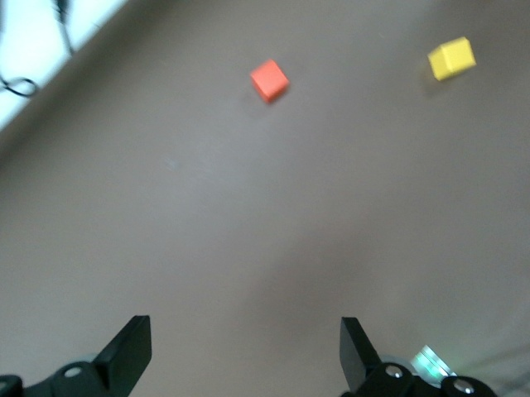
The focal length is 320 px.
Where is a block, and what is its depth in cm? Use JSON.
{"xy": [269, 80], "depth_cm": 58.6}
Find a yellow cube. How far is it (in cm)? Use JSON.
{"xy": [453, 57], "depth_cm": 58.2}
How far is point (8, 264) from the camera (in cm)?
63.3
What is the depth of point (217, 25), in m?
0.62
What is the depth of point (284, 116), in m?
0.63
